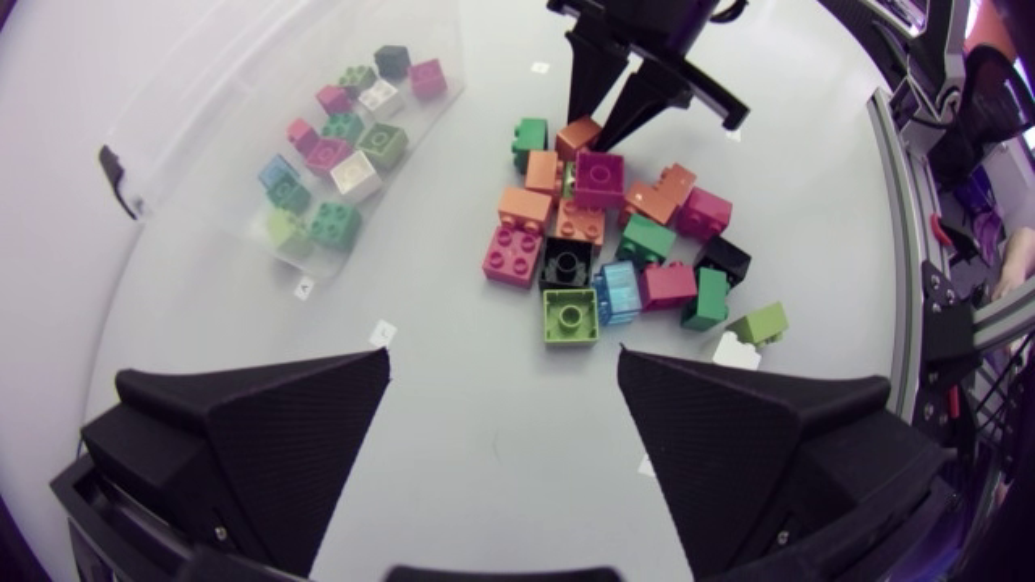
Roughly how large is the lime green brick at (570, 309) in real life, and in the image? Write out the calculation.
Real size ≈ 3.3 cm
Edges: (570, 290), (570, 345)
Size in the image = 345 − 290 = 55 px
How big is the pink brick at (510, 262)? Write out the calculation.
Real size ≈ 3.4 cm
Edges: (506, 281), (518, 231)
Size in the image = √((518 − 506)² + (281 − 231)²) = 51 px
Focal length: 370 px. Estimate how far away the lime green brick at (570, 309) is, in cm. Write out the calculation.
Depth = focal length × real size / size in the image = 370 × 3.3 / 55 = 22.2 cm
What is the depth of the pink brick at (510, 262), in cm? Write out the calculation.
Depth = focal length × real size / size in the image = 370 × 3.4 / 51 = 24.7 cm
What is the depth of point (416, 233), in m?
0.269
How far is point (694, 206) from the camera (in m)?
0.217
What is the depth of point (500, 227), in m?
0.240
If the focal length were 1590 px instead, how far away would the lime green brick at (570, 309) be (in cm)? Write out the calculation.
Depth = focal length × real size / size in the image = 1590 × 3.3 / 55 = 95.4 cm
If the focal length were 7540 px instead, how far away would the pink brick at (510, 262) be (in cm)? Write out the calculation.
Depth = focal length × real size / size in the image = 7540 × 3.4 / 51 = 502.7 cm
